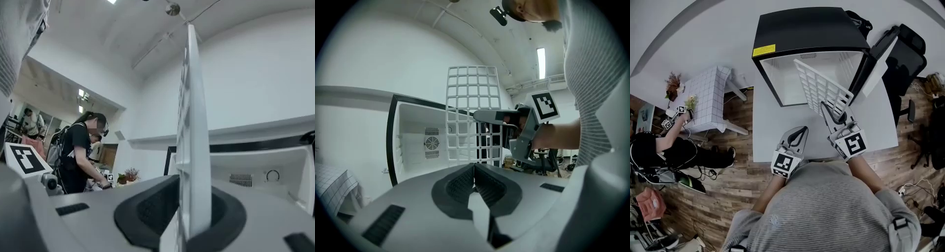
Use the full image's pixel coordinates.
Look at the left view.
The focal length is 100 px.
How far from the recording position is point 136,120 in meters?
2.23

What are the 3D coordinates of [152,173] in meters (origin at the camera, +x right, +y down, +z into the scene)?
(-0.090, 0.676, 1.429)

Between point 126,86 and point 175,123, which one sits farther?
point 126,86

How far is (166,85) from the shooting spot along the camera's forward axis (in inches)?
67.02

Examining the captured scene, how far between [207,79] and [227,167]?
40.30 inches

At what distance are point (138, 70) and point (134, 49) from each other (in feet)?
1.86

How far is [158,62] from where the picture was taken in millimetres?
2246

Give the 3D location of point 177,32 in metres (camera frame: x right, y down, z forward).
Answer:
(0.269, -1.613, 1.409)

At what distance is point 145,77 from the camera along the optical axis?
2.86 metres

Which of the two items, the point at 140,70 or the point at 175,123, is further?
the point at 140,70

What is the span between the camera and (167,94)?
1564mm

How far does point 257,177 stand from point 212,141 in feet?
2.09

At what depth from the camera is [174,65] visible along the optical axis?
1806 millimetres

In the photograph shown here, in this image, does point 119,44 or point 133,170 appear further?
point 119,44

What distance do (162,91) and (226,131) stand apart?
131.4 cm

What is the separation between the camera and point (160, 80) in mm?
2029

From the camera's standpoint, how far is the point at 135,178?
1491 millimetres
